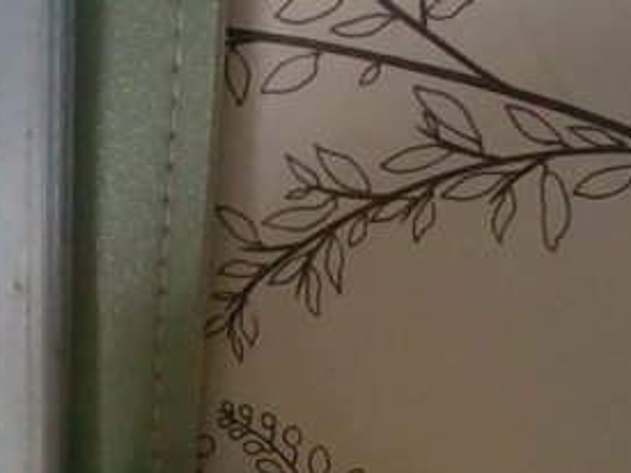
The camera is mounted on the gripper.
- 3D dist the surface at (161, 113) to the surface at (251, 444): 0.035 meters.
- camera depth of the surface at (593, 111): 0.080 meters.
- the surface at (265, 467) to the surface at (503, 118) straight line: 0.042 meters.
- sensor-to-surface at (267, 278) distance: 0.087 meters.
